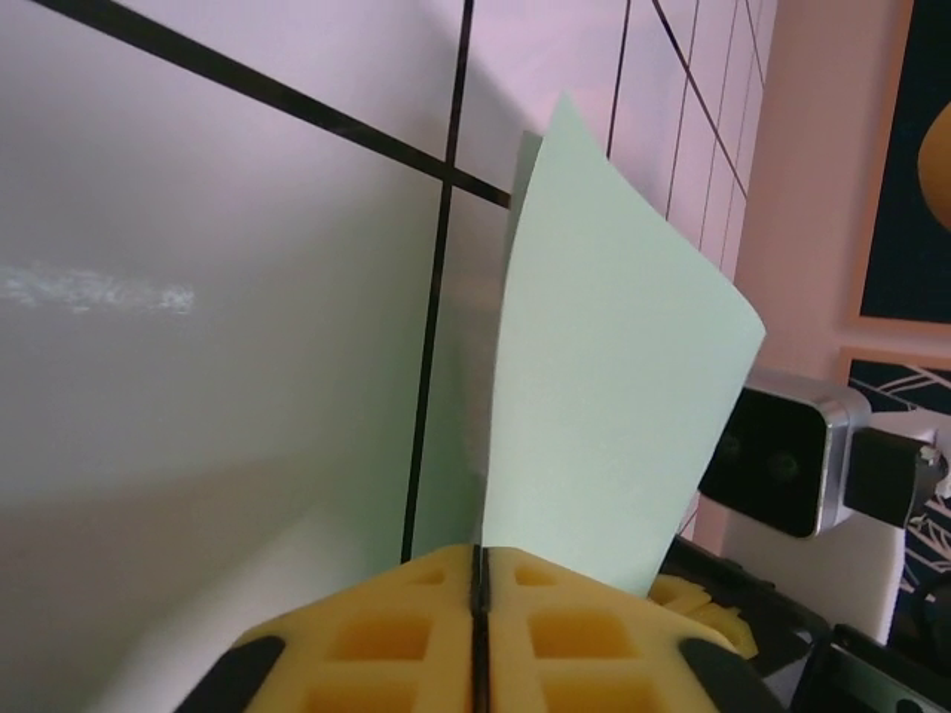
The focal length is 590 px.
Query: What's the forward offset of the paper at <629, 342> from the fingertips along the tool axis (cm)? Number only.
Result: 4
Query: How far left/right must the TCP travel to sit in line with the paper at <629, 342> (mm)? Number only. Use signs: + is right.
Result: 30
